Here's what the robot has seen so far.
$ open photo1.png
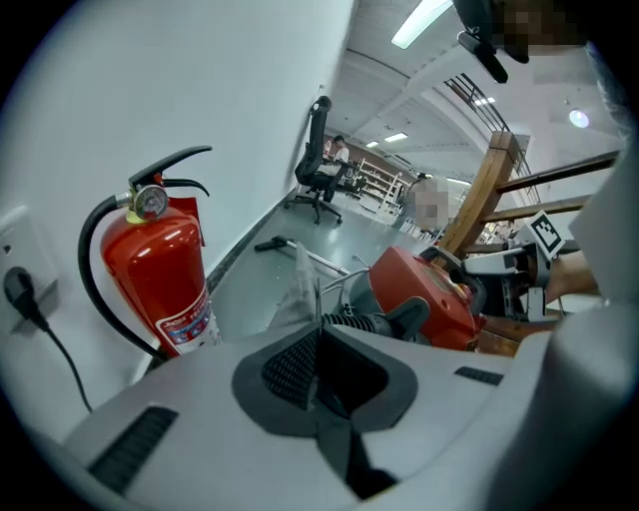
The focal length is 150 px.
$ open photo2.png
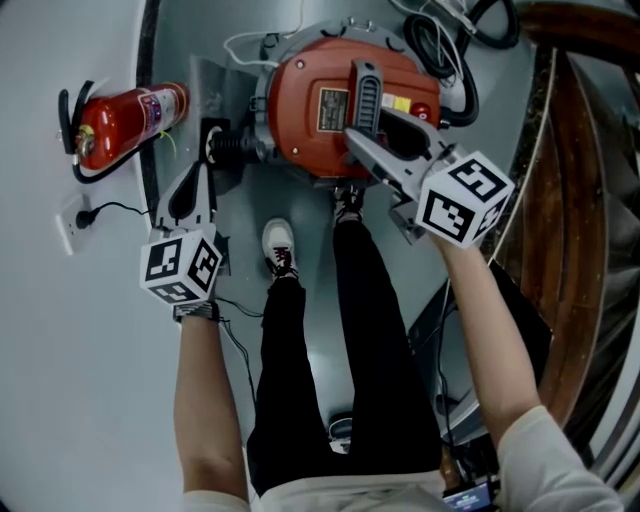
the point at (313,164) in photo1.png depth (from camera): 1.20 m.
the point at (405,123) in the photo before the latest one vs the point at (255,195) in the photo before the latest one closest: The point at (255,195) in the photo before the latest one.
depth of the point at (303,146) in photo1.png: 1.48 m.
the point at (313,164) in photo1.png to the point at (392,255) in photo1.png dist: 1.27 m.
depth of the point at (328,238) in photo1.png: 1.27 m.
